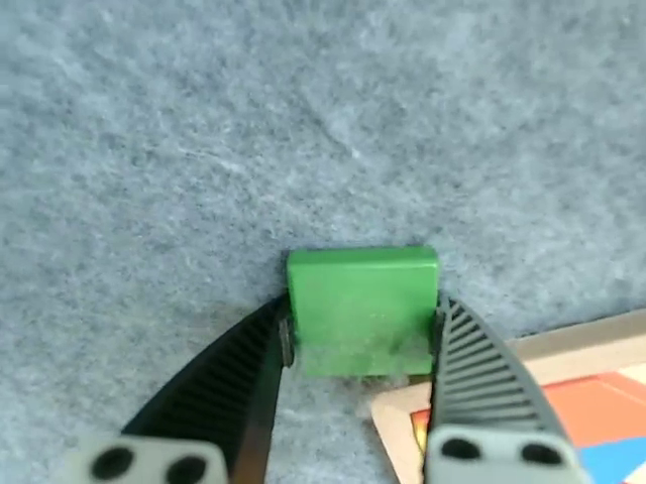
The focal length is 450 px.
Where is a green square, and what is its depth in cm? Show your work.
Position in the image: (364, 303)
Edges: (294, 313), (434, 310)
Size in the image = sqrt((434 - 294)^2 + (313 - 310)^2) = 140 px
Physical size ≈ 3.6 cm
Depth = focal length * physical size / size in the image = 450 * 3.6 / 140 = 11.6 cm
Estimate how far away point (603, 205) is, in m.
0.106
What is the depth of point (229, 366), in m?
0.099
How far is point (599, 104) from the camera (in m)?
0.096
